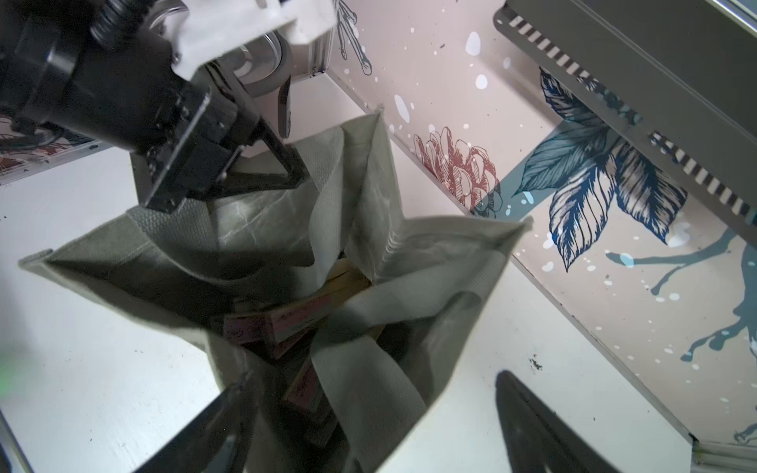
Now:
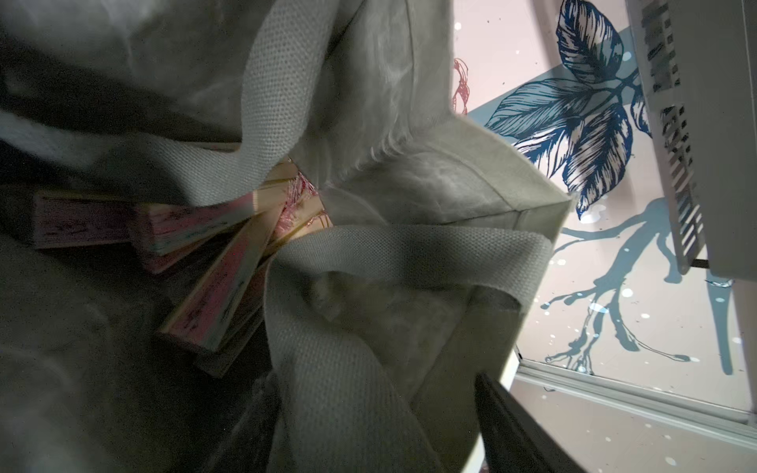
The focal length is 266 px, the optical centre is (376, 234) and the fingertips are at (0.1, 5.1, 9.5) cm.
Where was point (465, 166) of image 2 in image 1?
[444, 234]
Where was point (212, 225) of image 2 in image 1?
[306, 320]
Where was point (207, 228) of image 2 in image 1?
[303, 323]
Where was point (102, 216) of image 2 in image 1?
[250, 325]
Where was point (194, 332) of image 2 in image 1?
[302, 398]
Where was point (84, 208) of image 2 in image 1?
[242, 321]
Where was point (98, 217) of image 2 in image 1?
[248, 326]
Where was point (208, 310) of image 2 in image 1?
[309, 383]
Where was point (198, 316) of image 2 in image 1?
[303, 388]
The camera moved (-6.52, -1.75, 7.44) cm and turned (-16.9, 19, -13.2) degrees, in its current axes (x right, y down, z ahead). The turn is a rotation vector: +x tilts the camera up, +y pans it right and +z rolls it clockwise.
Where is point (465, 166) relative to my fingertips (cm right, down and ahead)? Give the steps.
Match in image 1: (444, 234)
Lens distortion: small
Without the rotation = (444, 234) rotated by (16.9, -19, 13.2) degrees = (363, 160)
Shift in x = 363 − 465 = -102 px
Pixels from centre = 363 − 376 = -13 px
Depth = (focal length × move right − pixels from centre × move ahead) / shift = (266 × (-6.52) − (-13) × 7.44) / (-102) = (-1734.32 − (-96.72)) / (-102) = -1637.6 / (-102) = 16.1 cm
Right of the camera ≈ 5.4 cm
Down from the camera ≈ -3.8 cm
From the fingertips = (right, down, depth) − fingertips = (5.4, -3.8, 16.1) − (0.1, 5.1, 9.5) = (5.3, -8.9, 6.6) cm
Between the fingers? no
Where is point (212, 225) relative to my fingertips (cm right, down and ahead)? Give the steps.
Match in image 1: (306, 320)
Lens distortion: small, but non-square pixels can throw off triangulation
Estimated depth ≈ 20.8 cm
Right of the camera = (x − centre x) × depth / focal length = (212 − 376) × 20.8 / 266 = -12.8 cm
Down from the camera = (y − centre y) × depth / focal length = (225 − 234) × 20.8 / 266 = -0.7 cm
From the fingertips = (right, down, depth) − fingertips = (-12.8, -0.7, 20.8) − (0.1, 5.1, 9.5) = (-12.9, -5.8, 11.3) cm
Between the fingers? no
